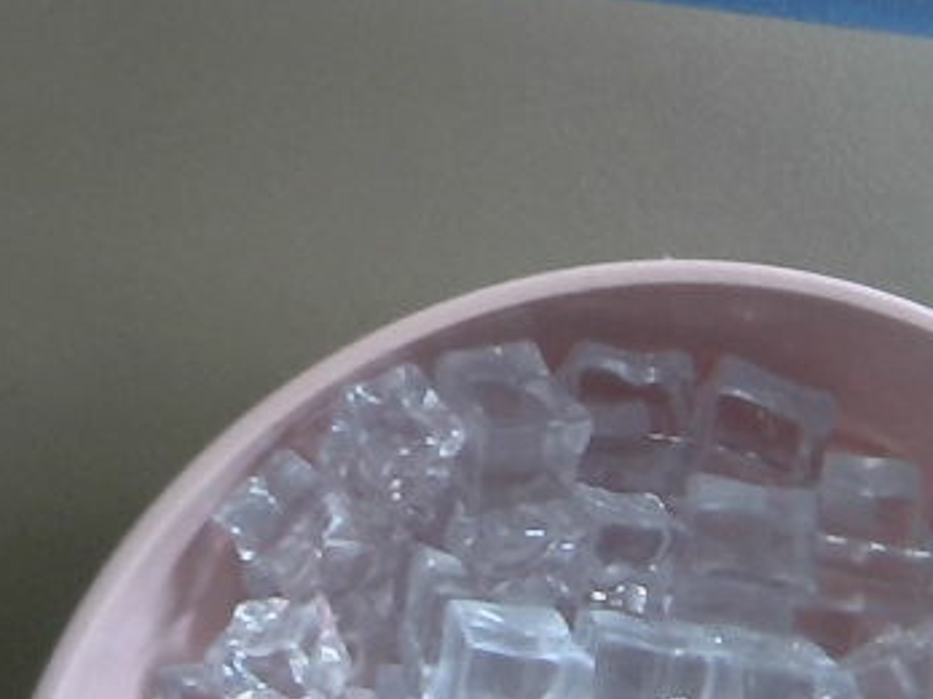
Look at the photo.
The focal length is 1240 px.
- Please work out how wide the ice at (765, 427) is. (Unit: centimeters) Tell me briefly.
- A gripper closing on the ice at (765, 427) needs an opening of about 2.4 cm.
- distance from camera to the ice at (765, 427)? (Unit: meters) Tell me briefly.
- Along the camera's viewing axis, the ice at (765, 427) is 0.233 m out.
